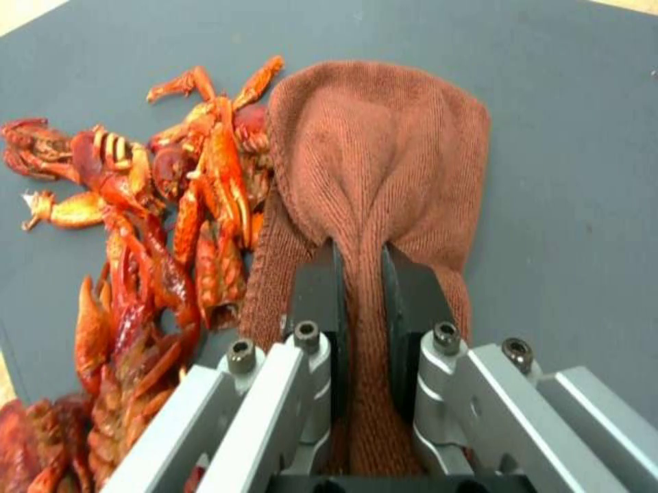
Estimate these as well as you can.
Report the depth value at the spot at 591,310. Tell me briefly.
Estimated at 0.155 metres.
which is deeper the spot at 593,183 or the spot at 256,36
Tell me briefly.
Looks like the spot at 256,36.
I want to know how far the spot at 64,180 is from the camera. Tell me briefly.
Maybe 0.235 metres.
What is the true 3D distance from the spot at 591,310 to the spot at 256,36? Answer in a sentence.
The distance is about 0.303 metres.
